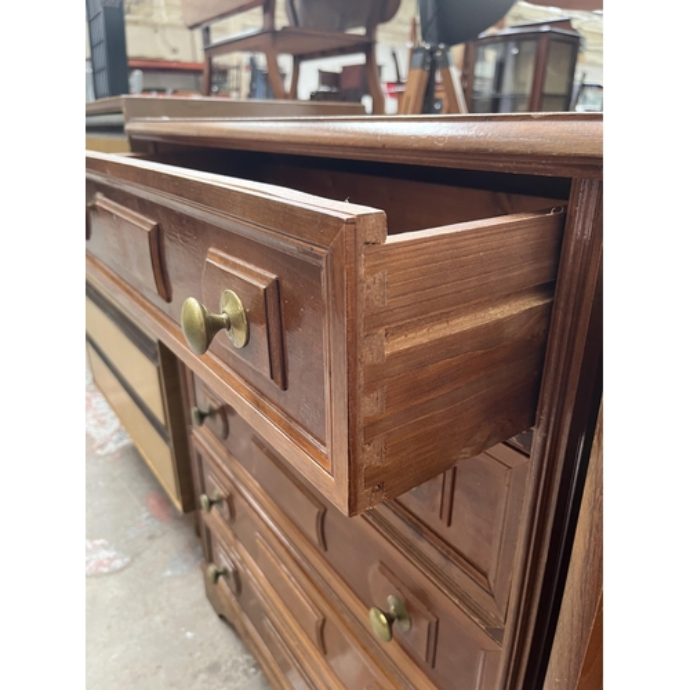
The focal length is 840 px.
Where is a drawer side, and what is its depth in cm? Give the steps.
Pixel: (450, 347)
Endpoints: (362, 509), (514, 214)
Span in pixels = sqrt((514 - 362)^2 + (509 - 214)^2) = 332 px
True span ≈ 18.0 cm
Depth = focal length * true span / span in pixels = 840 * 18.0 / 332 = 45.5 cm
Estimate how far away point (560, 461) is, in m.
0.504
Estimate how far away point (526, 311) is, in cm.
47.7
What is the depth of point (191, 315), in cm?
48.9
